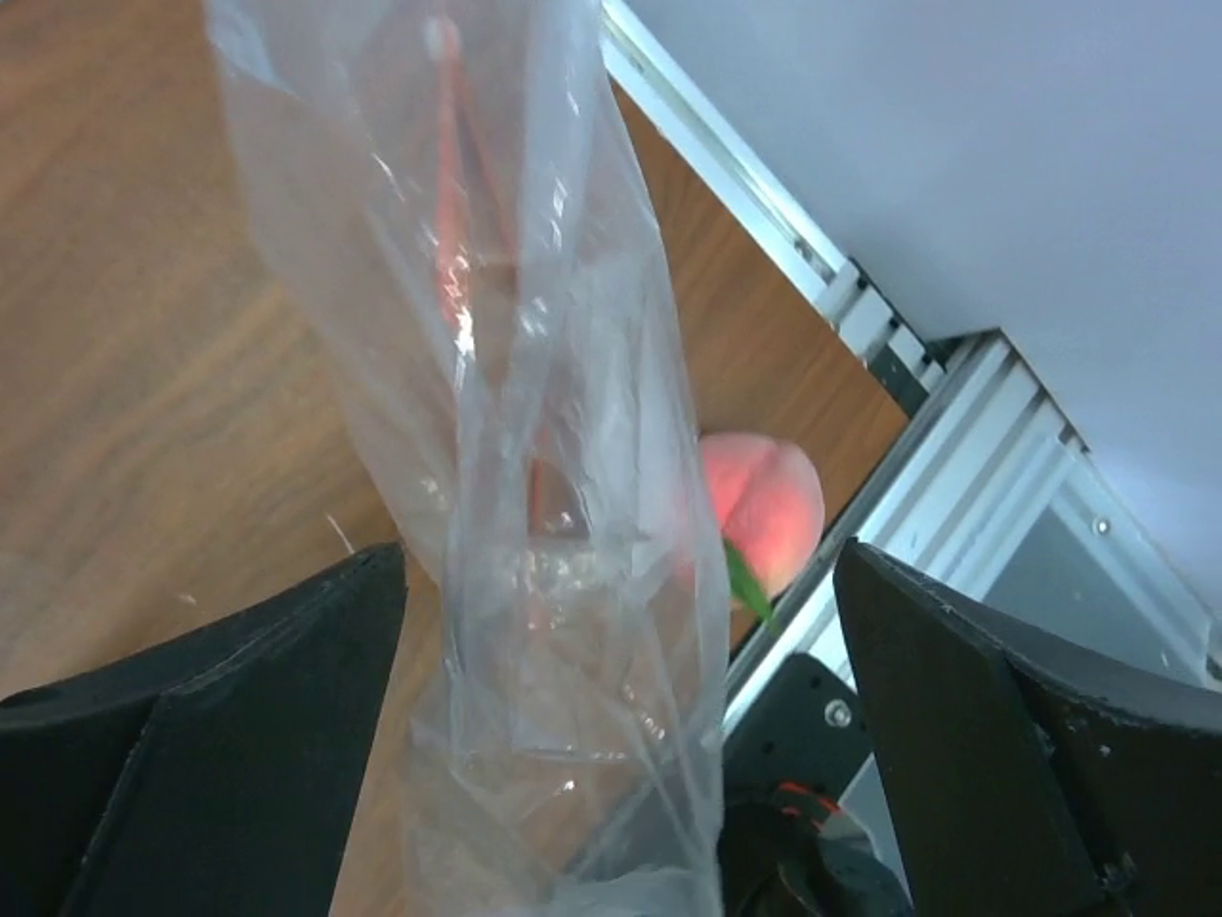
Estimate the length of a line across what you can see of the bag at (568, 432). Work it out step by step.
Actual size ≈ 14.1 cm
Edge pixels: (375, 477), (689, 405)
Apparent size = √((689 − 375)² + (477 − 405)²) = 322 px
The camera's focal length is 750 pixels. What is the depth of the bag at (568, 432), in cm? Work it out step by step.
Distance = focal length × actual size / apparent size = 750 × 14.1 / 322 = 32.8 cm
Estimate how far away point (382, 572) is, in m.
0.138
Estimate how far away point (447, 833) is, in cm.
32.8
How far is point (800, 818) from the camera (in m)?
0.379
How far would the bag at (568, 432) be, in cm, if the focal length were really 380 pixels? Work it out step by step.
Distance = focal length × actual size / apparent size = 380 × 14.1 / 322 = 16.6 cm
